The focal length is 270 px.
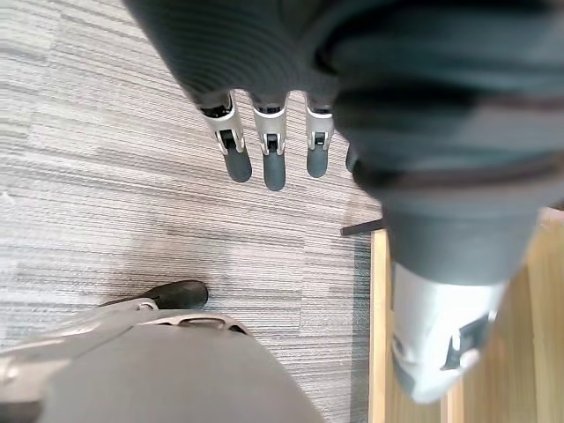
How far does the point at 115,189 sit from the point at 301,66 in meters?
0.535

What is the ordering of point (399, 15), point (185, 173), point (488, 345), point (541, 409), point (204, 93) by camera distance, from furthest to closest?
1. point (185, 173)
2. point (488, 345)
3. point (541, 409)
4. point (204, 93)
5. point (399, 15)

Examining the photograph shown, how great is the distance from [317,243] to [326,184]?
0.152 meters

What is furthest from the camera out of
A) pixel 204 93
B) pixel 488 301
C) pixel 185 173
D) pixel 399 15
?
pixel 185 173

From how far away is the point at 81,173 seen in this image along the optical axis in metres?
0.474

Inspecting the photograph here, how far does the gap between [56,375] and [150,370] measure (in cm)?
3.3

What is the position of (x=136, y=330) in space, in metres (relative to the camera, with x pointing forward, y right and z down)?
(0.145, -0.084, 0.061)

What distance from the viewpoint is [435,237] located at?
6.1cm

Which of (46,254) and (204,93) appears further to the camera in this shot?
(46,254)

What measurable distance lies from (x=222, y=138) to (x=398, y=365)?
134mm

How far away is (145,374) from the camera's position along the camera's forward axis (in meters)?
0.104

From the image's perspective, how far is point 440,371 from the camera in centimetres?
7.7

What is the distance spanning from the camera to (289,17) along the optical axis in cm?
5.5

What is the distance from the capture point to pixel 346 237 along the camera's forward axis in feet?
2.191

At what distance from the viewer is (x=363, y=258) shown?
26.76 inches

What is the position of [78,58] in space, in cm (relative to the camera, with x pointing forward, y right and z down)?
(49.4, -39.6, -30.1)

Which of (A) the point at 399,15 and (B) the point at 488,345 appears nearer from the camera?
(A) the point at 399,15

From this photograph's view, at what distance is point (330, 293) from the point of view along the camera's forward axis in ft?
2.069

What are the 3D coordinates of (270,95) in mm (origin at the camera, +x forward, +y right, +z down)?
(84, -6, -39)

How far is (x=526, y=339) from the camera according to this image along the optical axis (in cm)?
35.2

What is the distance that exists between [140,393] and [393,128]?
114 millimetres

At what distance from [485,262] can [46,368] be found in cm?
15.6
